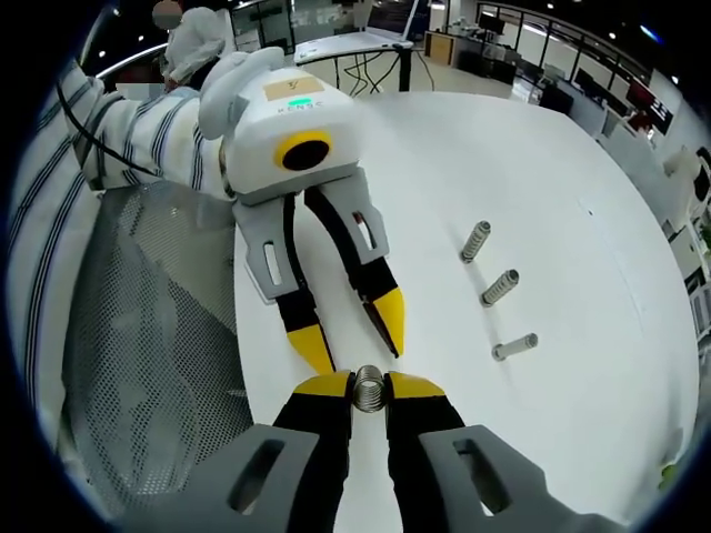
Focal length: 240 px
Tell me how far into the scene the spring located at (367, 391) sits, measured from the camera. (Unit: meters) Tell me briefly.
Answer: Depth: 0.115 meters.
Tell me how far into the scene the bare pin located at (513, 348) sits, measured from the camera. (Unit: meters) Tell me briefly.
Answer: Depth: 0.163 meters.
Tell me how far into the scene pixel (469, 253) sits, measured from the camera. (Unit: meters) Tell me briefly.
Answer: Depth: 0.227 meters.
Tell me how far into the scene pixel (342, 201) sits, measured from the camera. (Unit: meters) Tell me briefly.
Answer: Depth: 0.144 meters.
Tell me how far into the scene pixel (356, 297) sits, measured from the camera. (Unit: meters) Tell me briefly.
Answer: Depth: 0.228 meters.
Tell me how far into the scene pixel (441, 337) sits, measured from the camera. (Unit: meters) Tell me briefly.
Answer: Depth: 0.206 meters.
